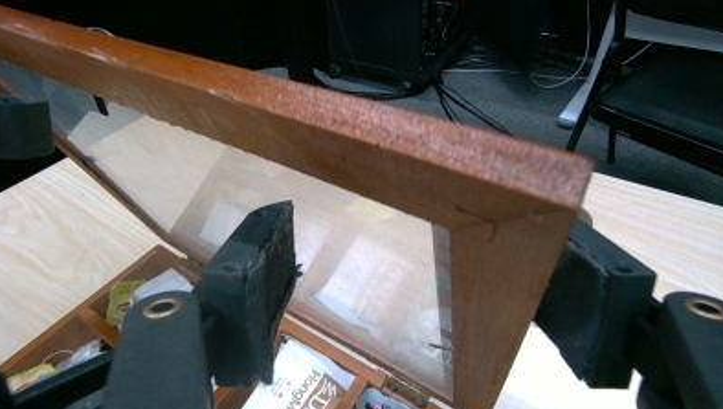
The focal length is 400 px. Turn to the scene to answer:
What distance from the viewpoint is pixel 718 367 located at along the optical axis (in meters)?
0.05

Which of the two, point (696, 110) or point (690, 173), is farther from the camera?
point (690, 173)

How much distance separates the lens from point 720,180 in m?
1.32

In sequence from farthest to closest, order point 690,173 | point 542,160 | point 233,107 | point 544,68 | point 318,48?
point 544,68
point 318,48
point 690,173
point 233,107
point 542,160

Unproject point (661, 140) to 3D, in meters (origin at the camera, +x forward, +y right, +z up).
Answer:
(0.868, 0.670, 0.143)

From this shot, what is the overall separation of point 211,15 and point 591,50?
1720 millimetres

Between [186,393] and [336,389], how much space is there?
20.3 centimetres

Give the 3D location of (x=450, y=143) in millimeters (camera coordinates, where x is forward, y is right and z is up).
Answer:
(52, 12, 8)

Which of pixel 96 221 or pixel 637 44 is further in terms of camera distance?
pixel 637 44

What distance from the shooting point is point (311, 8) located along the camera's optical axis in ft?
5.38

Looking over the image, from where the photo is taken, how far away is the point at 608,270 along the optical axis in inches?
2.60

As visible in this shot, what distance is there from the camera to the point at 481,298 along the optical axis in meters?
0.07

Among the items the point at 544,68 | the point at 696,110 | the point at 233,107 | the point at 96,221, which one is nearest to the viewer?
the point at 233,107

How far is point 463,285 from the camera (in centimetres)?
7.3

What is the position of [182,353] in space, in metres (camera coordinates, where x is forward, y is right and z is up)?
(0.055, -0.024, -0.020)

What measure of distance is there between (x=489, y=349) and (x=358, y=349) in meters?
0.15

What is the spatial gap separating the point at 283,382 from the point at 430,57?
1776 mm

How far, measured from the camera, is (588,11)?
1.81 metres

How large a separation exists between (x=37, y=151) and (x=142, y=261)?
0.516 feet

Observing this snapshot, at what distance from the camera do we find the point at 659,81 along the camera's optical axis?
0.97 metres

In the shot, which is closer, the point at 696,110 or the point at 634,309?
the point at 634,309

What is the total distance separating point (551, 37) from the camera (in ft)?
6.52

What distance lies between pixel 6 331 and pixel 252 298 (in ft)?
1.22
